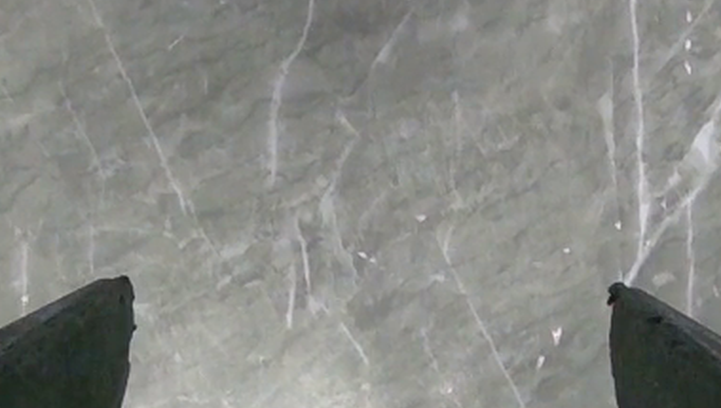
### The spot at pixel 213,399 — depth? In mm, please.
321 mm

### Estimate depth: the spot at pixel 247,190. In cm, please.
31.2 cm

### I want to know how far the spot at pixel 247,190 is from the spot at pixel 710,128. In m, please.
0.184 m

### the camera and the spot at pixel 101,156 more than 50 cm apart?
no

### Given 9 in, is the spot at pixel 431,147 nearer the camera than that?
no

